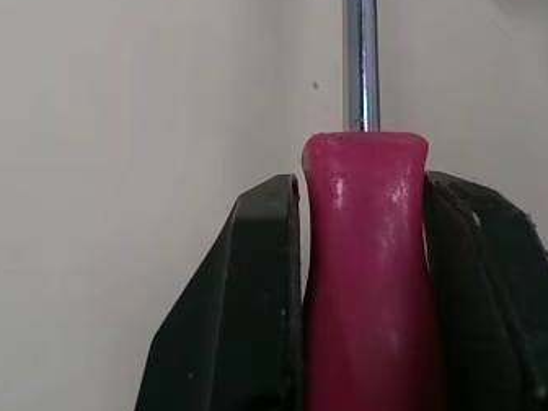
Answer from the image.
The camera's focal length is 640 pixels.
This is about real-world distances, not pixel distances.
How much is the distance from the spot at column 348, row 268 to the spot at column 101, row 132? I'd say 7.6 cm.
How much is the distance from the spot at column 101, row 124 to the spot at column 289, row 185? I'd say 6.3 cm.
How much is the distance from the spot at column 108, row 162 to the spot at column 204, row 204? I'd say 2.2 cm.
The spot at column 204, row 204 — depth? Its depth is about 13.5 cm.
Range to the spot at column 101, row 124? Approximately 13.9 cm.
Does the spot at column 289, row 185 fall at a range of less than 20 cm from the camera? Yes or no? Yes.
